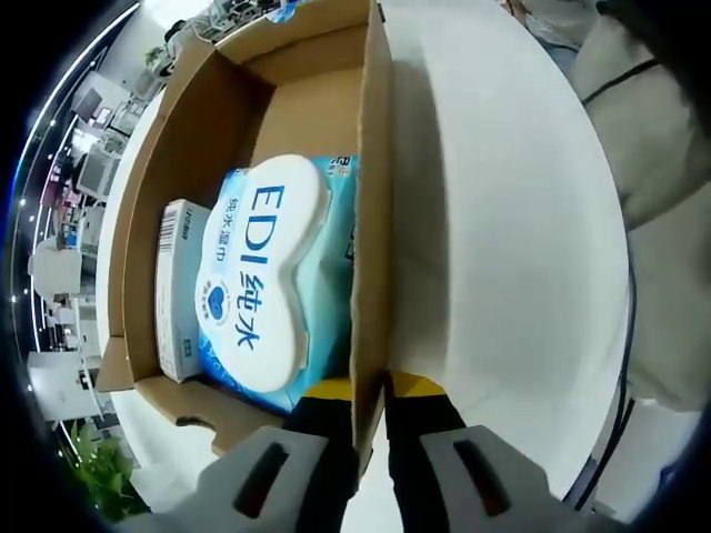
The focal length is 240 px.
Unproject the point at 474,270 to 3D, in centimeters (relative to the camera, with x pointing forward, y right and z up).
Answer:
(12.8, 6.3, 0.0)

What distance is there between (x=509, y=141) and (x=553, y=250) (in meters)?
0.082

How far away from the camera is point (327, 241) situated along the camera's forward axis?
9.4 cm

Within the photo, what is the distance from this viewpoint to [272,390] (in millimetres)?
86

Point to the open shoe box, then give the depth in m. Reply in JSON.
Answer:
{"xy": [278, 144], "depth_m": 0.169}

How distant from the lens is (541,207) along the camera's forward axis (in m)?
0.119

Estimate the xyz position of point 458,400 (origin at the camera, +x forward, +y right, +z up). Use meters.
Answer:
(0.123, 0.056, -0.081)

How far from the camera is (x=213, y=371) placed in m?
0.110

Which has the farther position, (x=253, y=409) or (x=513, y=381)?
(x=513, y=381)

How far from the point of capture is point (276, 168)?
0.098 metres

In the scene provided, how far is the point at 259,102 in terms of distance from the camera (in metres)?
0.179

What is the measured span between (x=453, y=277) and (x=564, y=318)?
0.277ft

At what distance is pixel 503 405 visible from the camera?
115 mm

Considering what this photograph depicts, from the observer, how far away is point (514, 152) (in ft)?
0.412

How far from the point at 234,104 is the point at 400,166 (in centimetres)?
17.1

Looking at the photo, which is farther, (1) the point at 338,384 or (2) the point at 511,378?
(2) the point at 511,378

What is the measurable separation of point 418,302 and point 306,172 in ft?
0.305
